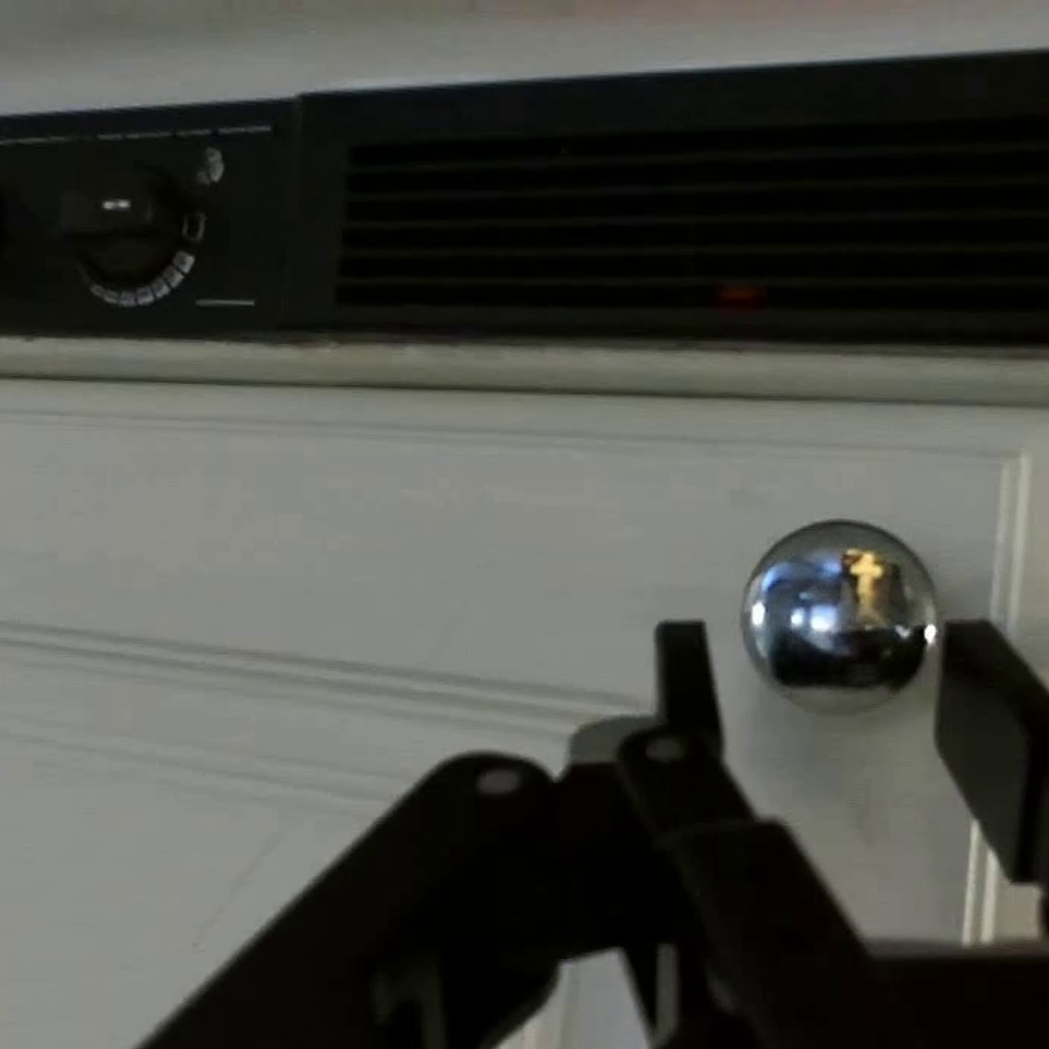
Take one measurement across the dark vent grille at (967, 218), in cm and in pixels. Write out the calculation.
True size ≈ 3.3 cm
Edge pixels: (967, 121), (967, 311)
Size in the image = 311 - 121 = 190 px
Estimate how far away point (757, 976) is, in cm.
8.4
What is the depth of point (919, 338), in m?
0.197
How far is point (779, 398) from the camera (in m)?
0.217
